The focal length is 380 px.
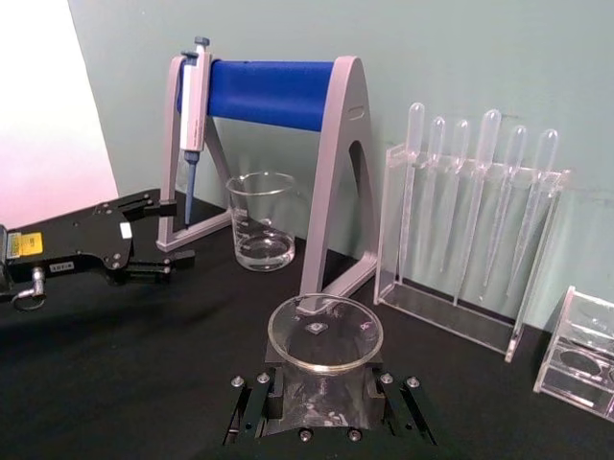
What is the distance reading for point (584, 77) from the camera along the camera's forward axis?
1.010 ft

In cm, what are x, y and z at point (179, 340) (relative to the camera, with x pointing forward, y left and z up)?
(39.5, 13.1, -11.6)

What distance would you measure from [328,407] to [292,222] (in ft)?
1.277

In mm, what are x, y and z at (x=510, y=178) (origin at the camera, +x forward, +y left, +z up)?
(322, -177, 44)

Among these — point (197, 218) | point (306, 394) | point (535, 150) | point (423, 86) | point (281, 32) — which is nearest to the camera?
point (306, 394)

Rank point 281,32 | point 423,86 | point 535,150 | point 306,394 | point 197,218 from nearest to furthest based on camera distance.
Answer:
point 306,394 < point 535,150 < point 423,86 < point 281,32 < point 197,218

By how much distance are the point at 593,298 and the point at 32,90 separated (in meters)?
1.063

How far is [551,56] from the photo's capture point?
1.041 ft

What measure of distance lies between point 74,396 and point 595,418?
44.3 cm

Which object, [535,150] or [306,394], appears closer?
[306,394]

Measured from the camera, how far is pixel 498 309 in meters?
0.429

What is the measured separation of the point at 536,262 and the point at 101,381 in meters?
0.425

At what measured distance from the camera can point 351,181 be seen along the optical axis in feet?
1.649

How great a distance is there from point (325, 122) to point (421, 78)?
0.399 feet

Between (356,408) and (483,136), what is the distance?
0.870ft

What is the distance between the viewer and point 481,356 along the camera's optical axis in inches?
14.54

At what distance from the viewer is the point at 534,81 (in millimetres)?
332

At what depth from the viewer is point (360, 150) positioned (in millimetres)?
404

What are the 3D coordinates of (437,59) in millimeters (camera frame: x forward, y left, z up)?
(378, -134, 172)

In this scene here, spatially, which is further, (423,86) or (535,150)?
(423,86)

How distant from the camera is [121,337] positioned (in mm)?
399

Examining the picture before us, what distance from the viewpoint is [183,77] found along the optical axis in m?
0.461

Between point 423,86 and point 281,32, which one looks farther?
point 281,32
